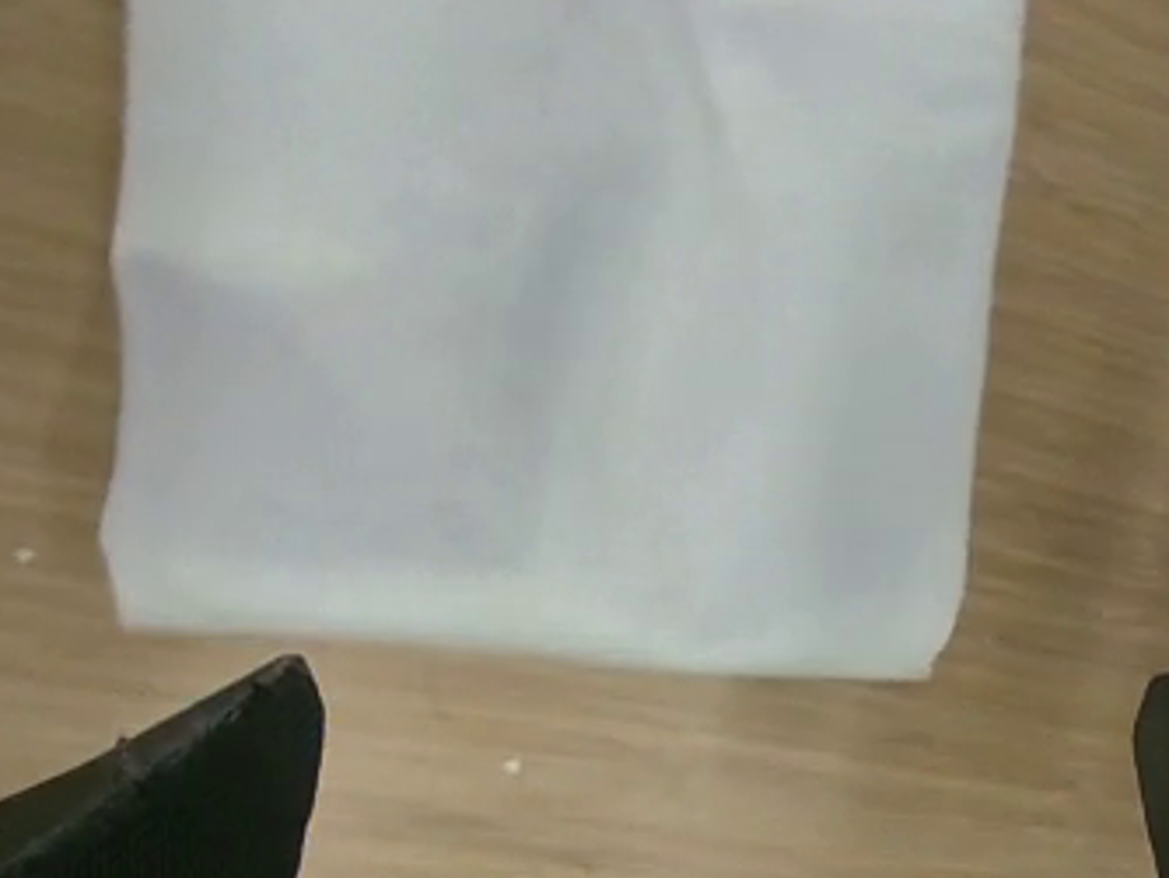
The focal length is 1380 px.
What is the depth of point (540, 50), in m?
0.313
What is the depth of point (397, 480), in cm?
30.0
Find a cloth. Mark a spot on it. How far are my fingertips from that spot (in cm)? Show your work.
Where the fingertips would meet: at (738, 704), depth: about 14.9 cm
Cloth: at (568, 162), depth: about 31.7 cm
Ahead = object depth - fingertip depth = 31.7 - 14.9 = 16.8 cm
Right of the fingertips: about -4.3 cm
Down from the fingertips: about -10.4 cm
Straight-line distance = sqrt(ahead^2 + right^2 + down^2) = sqrt(16.8^2 + (-4.3)^2 + (-10.4)^2) = 20.2 cm
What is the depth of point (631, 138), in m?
0.322
